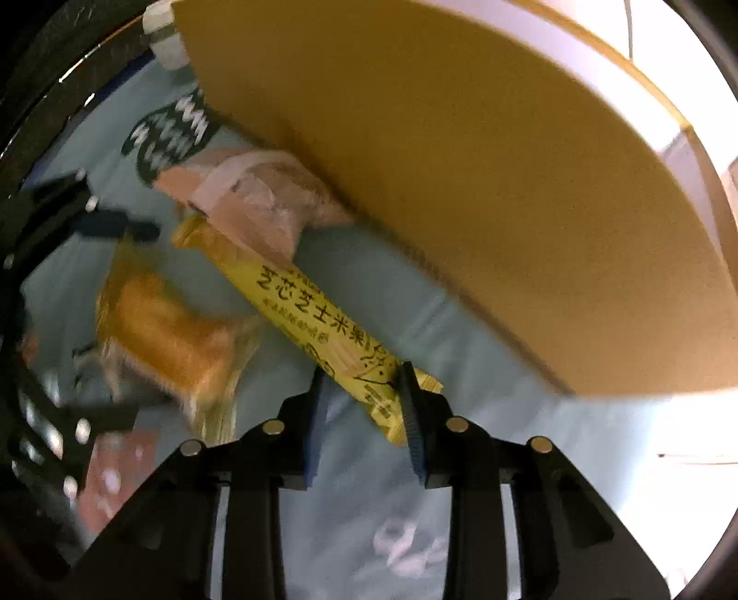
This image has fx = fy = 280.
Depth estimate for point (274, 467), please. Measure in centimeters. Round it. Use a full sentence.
From the lens, point (274, 467) is about 6 cm away.
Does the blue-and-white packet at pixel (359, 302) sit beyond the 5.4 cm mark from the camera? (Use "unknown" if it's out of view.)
unknown
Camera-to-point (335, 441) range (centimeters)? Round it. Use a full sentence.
Point (335, 441) lies at roughly 11 cm from the camera.
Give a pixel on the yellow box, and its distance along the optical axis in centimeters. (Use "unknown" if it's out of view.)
(461, 185), 7 cm
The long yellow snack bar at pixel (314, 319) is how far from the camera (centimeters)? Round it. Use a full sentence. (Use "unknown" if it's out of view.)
Relative to the camera, the long yellow snack bar at pixel (314, 319) sits at a depth of 10 cm.
